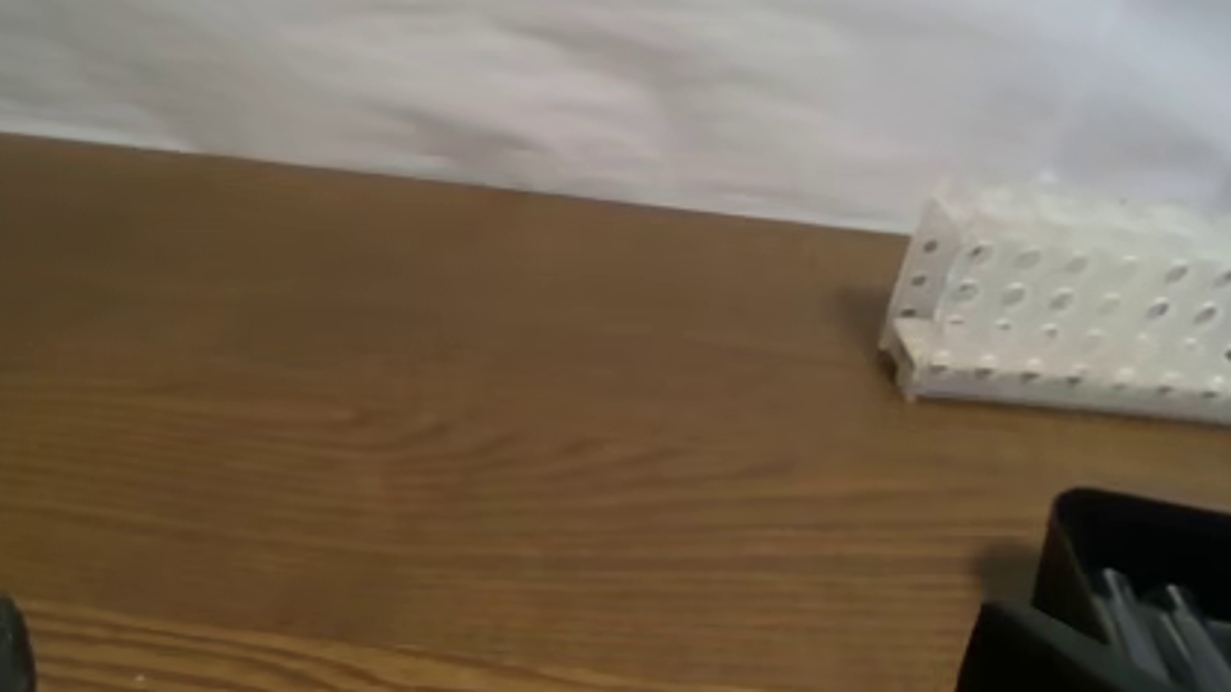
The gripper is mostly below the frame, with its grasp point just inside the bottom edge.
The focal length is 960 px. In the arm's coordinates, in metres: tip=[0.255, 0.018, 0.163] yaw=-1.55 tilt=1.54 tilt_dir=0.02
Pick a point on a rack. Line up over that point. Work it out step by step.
Rack: pixel (1114, 301)
Going straight down, the gripper lands: below the picture
Error right in the picture ≈ 0.274 m
Error up in the picture ≈ 0.330 m
Picture right, in the arm's axes = (cos(yaw), sin(yaw)) = (cos(-1.55), sin(-1.55)) = (0.021, -1.000)
Picture up, in the arm's axes = (-sin(yaw), cos(yaw)) = (1.000, 0.021)
Move = error right × picture right + error up × picture up = 0.274 × (0.021, -1.000) + 0.330 × (1.000, 0.021) = (0.336, -0.267) m
Goal = tip + move = (0.255, 0.018) + (0.336, -0.267) = (0.591, -0.249) m
Distance to move = √(0.336² + (-0.267)²) = 0.429 m
Already lined up (within 0.02 m)? 0.429 ≥ 0.02, so no
